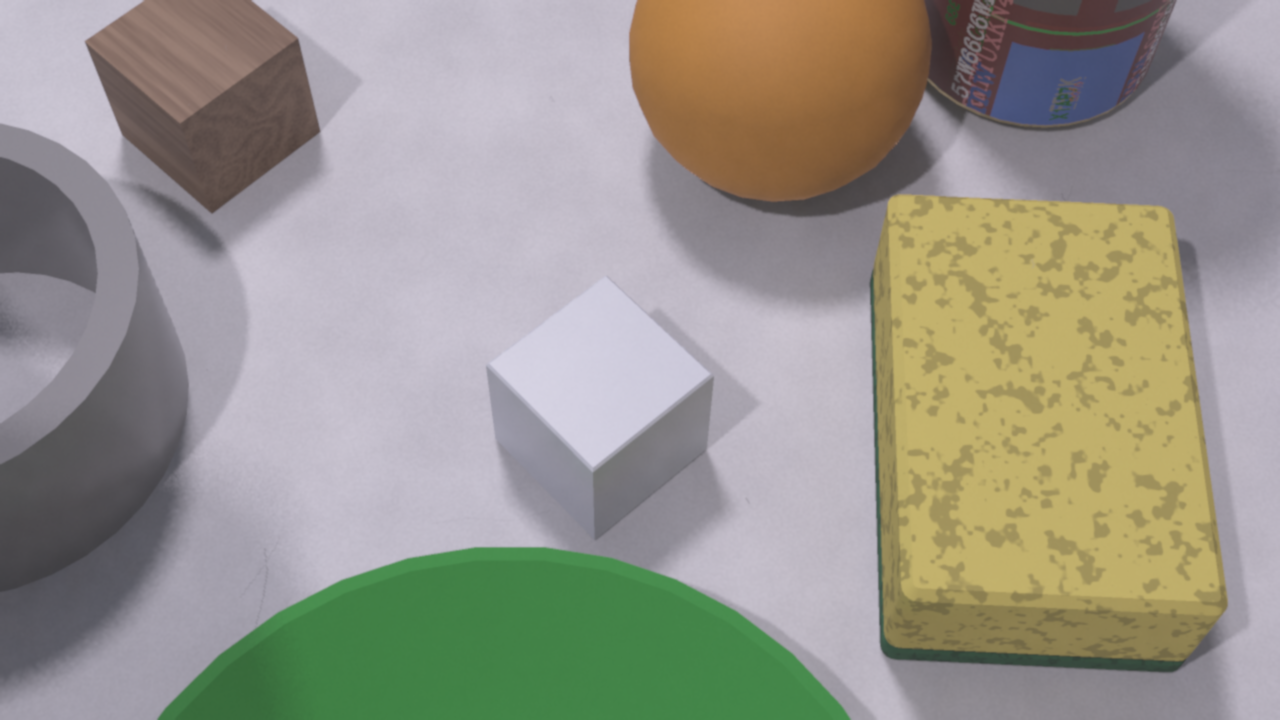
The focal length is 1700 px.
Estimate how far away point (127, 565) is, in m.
0.369
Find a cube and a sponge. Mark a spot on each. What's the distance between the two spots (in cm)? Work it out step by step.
Cube: pixel (600, 405), depth ≈ 35.2 cm
Sponge: pixel (1038, 438), depth ≈ 34.9 cm
Gap in the image plane ≈ 9.0 cm
Depth gap = 35.2 − 34.9 = 0.3 cm
Straight-line distance = √(gap in the image plane² + depth gap²) = √(9.0² + 0.3²) = 9.0 cm
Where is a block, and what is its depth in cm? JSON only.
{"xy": [206, 91], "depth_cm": 39.2}
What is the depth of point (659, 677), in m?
0.343
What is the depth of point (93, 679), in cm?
35.6
